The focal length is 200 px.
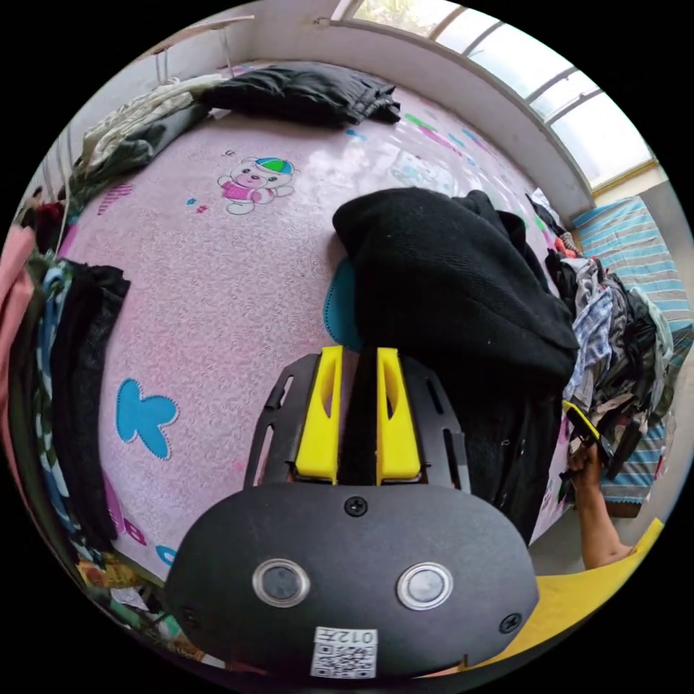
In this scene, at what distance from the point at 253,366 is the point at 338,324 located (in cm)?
10.5

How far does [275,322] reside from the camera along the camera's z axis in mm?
209

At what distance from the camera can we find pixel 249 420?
0.189m

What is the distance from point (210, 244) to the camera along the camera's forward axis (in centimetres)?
19.2

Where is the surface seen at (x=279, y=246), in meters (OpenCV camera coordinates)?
(-0.089, -0.131, 0.219)

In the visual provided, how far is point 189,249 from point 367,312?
234 mm

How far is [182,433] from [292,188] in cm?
35.0

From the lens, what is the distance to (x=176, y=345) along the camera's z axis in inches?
6.74

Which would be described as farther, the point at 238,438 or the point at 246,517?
the point at 238,438

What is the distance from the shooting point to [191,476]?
0.517 feet

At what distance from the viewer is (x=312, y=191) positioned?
24.3cm

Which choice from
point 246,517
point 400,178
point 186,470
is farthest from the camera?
point 400,178

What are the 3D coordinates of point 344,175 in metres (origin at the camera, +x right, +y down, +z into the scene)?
(-0.012, -0.301, 0.265)

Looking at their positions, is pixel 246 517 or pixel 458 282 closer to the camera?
pixel 246 517

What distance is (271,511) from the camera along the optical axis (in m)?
0.044

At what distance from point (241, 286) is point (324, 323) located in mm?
105

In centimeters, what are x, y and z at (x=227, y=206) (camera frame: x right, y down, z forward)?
(-17.0, -20.0, 20.2)

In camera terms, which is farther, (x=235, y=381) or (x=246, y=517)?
(x=235, y=381)

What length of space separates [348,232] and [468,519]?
9.68 inches

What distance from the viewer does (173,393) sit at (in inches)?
6.47

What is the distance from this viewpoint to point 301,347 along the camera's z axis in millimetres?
216

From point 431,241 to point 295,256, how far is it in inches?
6.12

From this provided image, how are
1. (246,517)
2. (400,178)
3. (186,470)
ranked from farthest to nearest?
(400,178) → (186,470) → (246,517)
